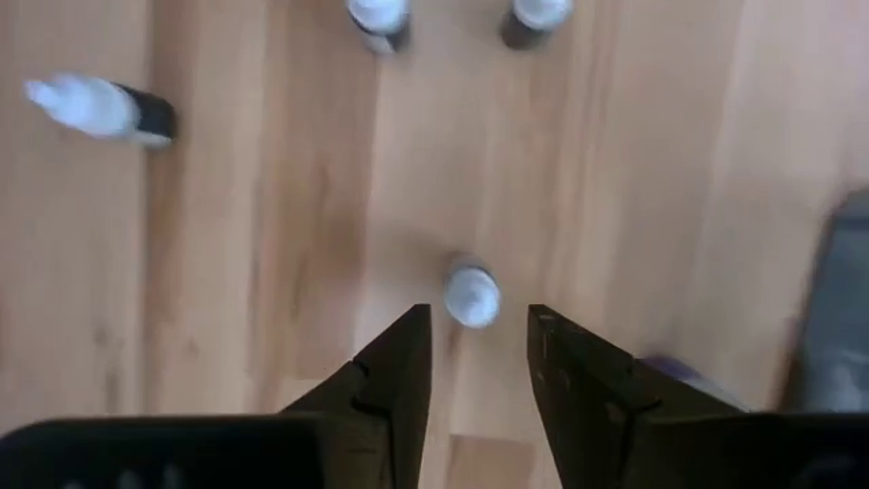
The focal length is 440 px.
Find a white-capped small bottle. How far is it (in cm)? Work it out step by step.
Location: (101, 107)
Opposite edges: (92, 136), (108, 80)
Apparent span = sqrt((108 - 92)^2 + (136 - 80)^2) = 58 px
Real span: about 1.8 cm
Depth = focal length * real span / apparent span = 440 * 1.8 / 58 = 13.7 cm
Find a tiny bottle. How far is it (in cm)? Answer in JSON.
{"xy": [520, 26], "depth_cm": 14.9}
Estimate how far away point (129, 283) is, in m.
0.174
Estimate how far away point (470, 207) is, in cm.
17.3
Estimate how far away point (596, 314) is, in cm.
17.9
